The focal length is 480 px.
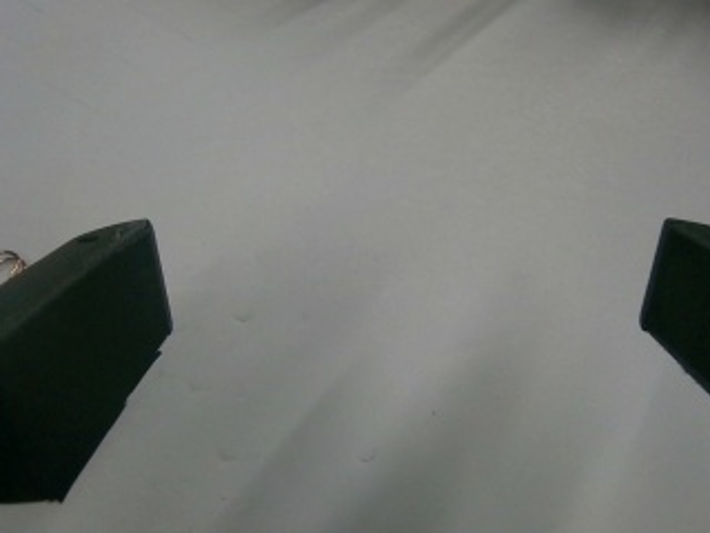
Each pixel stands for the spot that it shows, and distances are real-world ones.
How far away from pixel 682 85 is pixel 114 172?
0.271m

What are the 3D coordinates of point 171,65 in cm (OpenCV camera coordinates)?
(-8.0, -8.8, 21.5)

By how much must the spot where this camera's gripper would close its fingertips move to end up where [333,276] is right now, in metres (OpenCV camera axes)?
(-0.018, 0.008, 0.054)

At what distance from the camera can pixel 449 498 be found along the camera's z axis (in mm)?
126

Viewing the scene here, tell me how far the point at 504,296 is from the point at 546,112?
106 mm

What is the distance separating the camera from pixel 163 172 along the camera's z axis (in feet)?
0.593

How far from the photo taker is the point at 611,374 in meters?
0.148

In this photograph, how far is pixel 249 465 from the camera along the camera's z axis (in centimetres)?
12.7

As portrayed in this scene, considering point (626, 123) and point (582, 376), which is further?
point (626, 123)

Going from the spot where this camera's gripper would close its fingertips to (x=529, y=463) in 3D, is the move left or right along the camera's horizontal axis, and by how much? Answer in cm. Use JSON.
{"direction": "right", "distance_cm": 3.8}

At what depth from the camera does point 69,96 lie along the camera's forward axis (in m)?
0.199

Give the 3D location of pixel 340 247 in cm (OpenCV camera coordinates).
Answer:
(-0.5, -0.7, 16.8)

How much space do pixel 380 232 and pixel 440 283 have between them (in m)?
0.029

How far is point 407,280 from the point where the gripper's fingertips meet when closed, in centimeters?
5.6

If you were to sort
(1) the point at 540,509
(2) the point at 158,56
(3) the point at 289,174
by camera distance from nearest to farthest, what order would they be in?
(1) the point at 540,509
(3) the point at 289,174
(2) the point at 158,56

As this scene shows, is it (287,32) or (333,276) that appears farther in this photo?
(287,32)

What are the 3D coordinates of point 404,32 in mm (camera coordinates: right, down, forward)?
(26, -120, 244)

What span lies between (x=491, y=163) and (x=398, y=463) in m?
0.125

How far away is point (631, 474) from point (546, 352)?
0.041m

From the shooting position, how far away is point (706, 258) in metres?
0.072

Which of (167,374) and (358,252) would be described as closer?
(167,374)

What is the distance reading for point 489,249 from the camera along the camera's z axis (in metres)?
0.172

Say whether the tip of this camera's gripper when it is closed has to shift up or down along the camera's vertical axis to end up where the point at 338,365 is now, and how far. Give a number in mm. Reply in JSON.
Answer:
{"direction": "down", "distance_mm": 34}

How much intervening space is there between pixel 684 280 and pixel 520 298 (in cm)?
8.6

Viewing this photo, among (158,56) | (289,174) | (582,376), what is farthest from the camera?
(158,56)

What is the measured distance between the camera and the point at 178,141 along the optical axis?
0.190 meters

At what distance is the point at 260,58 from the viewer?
222mm
